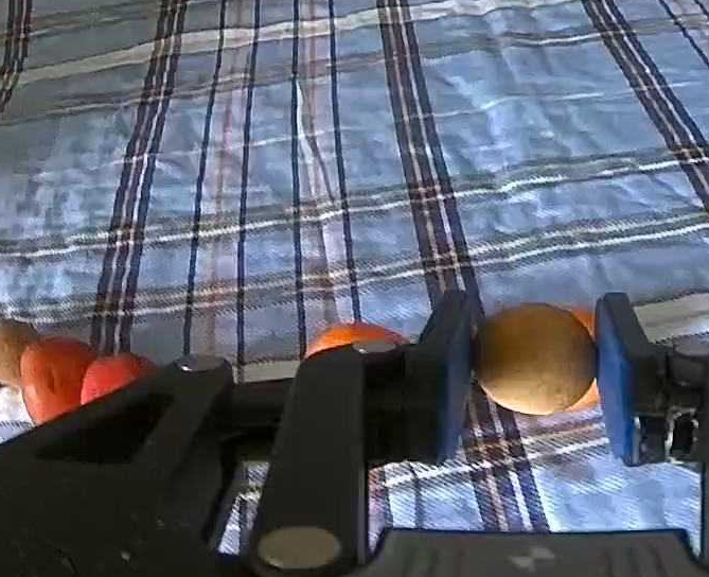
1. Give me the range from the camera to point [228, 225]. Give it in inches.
12.2 in.
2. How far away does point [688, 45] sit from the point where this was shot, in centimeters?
33.9 cm.
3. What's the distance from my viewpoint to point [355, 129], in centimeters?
33.5 cm.
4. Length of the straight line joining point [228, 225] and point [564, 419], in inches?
6.0 in.
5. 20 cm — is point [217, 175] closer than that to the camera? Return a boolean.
False
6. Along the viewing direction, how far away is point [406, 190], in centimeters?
30.4 cm.
